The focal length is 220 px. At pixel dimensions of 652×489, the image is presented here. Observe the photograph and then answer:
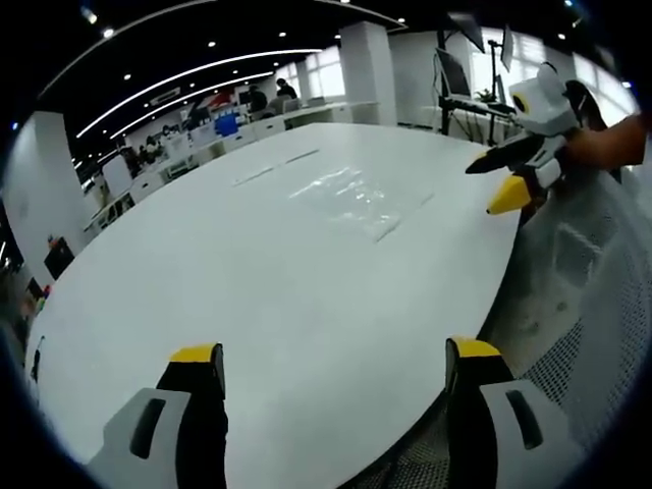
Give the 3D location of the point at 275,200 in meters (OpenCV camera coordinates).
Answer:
(-0.110, -0.088, 0.405)

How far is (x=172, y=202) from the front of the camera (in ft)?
1.854

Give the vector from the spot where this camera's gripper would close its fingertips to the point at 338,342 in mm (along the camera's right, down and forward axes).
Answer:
(9, 33, 48)

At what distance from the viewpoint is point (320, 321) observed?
19.2 centimetres

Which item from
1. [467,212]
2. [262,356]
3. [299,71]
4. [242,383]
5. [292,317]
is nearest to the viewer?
[242,383]

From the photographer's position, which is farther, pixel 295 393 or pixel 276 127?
pixel 276 127

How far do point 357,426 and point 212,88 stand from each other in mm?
7360

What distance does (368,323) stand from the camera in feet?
0.600

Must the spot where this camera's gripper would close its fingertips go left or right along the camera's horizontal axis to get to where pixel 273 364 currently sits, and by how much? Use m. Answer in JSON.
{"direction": "left", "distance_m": 0.048}

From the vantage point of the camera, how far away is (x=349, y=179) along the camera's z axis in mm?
424

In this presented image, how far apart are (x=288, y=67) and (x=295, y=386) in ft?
23.740

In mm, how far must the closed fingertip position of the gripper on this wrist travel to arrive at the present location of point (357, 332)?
64

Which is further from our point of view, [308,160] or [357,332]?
[308,160]

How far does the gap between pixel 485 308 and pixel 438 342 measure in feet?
0.212

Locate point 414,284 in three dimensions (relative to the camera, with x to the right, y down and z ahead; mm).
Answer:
(84, 40, 207)

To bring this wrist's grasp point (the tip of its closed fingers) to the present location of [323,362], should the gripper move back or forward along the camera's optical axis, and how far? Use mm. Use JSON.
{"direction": "forward", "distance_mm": 36}

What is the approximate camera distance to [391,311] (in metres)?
0.189

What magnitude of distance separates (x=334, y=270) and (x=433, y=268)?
4.36 inches

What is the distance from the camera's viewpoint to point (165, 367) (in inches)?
6.11

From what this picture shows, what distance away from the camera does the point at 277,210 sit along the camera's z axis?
1.214 feet

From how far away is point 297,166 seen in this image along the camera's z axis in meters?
0.545

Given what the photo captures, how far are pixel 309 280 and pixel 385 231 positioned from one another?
0.396 feet

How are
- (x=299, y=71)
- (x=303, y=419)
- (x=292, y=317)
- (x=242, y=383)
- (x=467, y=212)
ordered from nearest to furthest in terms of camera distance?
(x=303, y=419) → (x=242, y=383) → (x=292, y=317) → (x=467, y=212) → (x=299, y=71)

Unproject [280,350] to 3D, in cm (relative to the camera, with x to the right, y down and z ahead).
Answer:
(-4.5, 9.4, 17.2)

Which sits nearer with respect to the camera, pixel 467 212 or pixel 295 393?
pixel 295 393

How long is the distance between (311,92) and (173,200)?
586.1cm

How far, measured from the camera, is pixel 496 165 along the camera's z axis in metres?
0.225
